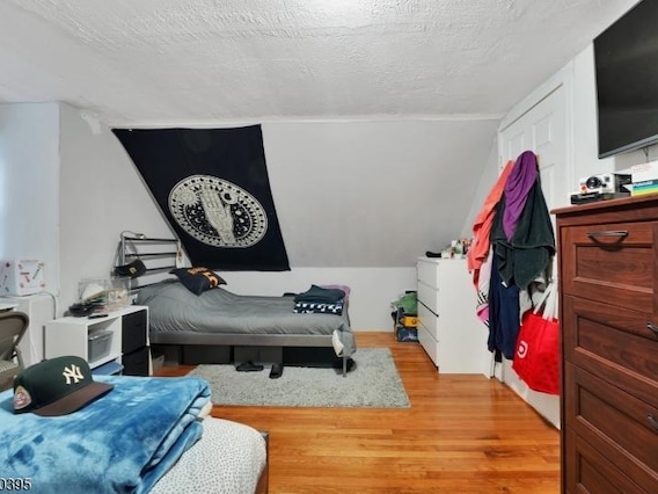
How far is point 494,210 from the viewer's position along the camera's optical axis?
8.30ft

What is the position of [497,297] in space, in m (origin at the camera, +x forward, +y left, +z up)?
(2.43, -1.37, -0.41)

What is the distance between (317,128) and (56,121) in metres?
2.13

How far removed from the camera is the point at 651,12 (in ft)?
4.12

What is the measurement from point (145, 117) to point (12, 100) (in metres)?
0.90

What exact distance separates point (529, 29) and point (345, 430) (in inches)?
104

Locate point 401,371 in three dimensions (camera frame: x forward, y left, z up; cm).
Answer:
(301, -73, -124)

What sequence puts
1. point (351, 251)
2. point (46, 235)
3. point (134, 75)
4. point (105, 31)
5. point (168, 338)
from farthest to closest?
point (351, 251), point (168, 338), point (46, 235), point (134, 75), point (105, 31)

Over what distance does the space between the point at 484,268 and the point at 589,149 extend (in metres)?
1.14

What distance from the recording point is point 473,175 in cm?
333

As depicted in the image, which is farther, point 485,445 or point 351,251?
point 351,251

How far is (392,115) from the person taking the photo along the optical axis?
274 centimetres

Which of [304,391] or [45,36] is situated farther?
[304,391]

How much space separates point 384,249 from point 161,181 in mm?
2854

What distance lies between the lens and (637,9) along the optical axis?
1313 mm

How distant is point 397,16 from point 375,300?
3528mm

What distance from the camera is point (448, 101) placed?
2.47 meters

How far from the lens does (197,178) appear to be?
3.53 metres

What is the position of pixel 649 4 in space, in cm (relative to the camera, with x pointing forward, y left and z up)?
(126, -138, 104)

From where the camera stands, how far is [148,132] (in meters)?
3.12

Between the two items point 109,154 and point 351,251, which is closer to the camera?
point 109,154

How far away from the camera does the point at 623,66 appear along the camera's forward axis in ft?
4.67

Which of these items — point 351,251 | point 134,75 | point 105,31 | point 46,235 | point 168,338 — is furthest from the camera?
point 351,251
